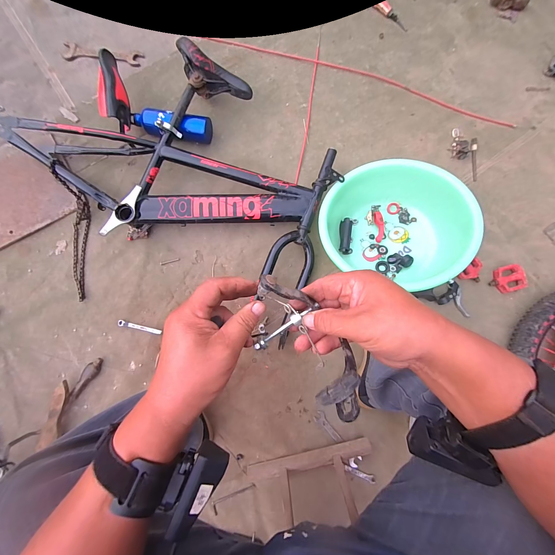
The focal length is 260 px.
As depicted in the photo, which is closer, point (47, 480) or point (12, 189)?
point (47, 480)

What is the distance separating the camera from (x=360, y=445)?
651 mm

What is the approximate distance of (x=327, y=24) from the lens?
0.847 m

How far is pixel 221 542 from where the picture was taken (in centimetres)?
32.2

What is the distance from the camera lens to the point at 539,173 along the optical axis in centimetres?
81.4

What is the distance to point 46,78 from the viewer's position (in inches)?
30.41

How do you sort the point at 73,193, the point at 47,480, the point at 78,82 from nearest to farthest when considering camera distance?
the point at 47,480, the point at 73,193, the point at 78,82

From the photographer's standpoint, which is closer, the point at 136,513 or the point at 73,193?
the point at 136,513

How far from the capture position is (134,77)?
2.596ft

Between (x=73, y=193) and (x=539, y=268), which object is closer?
(x=73, y=193)

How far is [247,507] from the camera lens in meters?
0.651

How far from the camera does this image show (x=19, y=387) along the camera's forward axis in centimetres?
68.5

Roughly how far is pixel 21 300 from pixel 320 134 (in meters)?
0.978

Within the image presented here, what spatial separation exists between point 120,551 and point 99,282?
2.204ft

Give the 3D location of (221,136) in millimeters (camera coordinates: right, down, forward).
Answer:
(-170, -430, 793)

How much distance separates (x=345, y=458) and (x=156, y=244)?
2.480 ft

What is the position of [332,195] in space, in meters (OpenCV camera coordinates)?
(0.143, -0.215, 0.679)

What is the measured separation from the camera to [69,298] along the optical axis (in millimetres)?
706

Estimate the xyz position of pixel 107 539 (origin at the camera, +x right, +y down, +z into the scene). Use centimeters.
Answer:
(-12.3, 19.0, 18.8)

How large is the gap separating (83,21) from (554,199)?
1.583 metres

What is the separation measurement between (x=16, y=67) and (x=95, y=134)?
436 mm

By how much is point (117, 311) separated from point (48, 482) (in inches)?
20.22

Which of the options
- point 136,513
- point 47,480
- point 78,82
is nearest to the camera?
point 136,513
